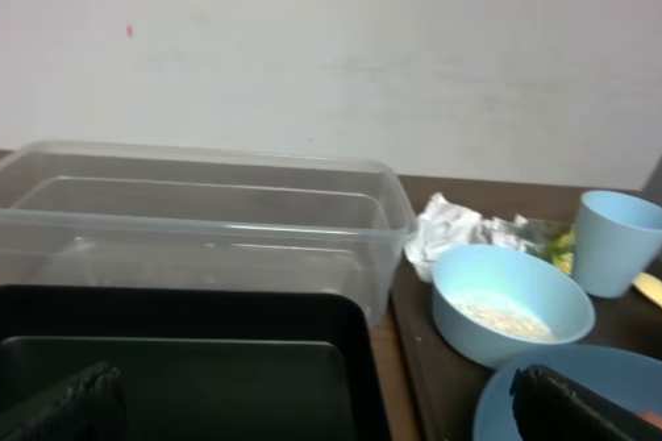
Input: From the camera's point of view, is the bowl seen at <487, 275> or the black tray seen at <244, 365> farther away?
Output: bowl
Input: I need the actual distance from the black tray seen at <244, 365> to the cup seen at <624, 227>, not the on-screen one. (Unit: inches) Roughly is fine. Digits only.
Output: 13
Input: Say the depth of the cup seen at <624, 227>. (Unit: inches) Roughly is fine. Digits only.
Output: 14
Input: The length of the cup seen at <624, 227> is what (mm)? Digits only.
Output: 100
